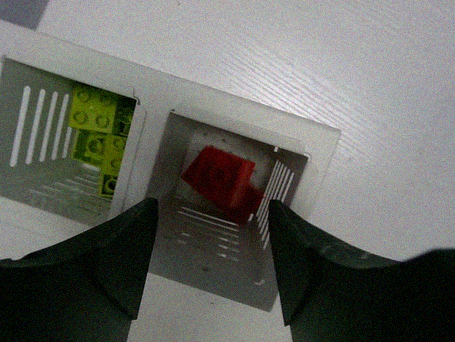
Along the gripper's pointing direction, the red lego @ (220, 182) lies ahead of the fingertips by 4.6 centimetres.
